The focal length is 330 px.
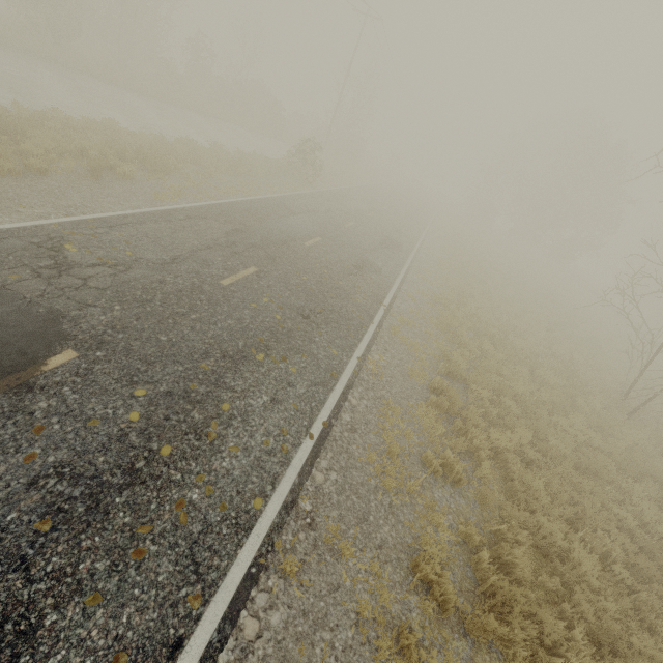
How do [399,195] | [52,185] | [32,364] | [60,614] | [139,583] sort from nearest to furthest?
[60,614] < [139,583] < [32,364] < [52,185] < [399,195]

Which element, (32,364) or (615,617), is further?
(615,617)

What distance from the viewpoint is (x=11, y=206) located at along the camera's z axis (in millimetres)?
7348

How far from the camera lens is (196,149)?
1670 centimetres

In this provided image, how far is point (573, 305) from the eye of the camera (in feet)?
87.6

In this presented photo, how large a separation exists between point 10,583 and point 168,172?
13.6 meters

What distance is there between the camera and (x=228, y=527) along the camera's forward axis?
4000mm

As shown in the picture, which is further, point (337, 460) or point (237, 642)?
point (337, 460)

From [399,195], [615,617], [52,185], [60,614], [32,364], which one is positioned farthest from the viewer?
[399,195]

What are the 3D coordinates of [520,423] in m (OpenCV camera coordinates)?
(4.86, 2.36, 8.52)

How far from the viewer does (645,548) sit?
7.02 metres

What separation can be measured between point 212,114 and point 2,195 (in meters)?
26.7

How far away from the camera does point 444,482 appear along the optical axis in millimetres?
6309

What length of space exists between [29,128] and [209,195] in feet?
17.3

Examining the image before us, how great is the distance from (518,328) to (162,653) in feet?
53.7

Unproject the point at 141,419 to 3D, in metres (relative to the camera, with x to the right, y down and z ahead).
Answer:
(-2.59, 1.19, 4.51)

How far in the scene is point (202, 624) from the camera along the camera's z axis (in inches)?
129

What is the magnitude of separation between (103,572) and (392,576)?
11.4ft

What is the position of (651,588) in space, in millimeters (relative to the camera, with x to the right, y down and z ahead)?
(6097, 4911, 6324)

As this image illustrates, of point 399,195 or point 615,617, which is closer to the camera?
point 615,617

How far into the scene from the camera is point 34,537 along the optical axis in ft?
10.4

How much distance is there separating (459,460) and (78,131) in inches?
649

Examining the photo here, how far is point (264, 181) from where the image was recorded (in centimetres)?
1797
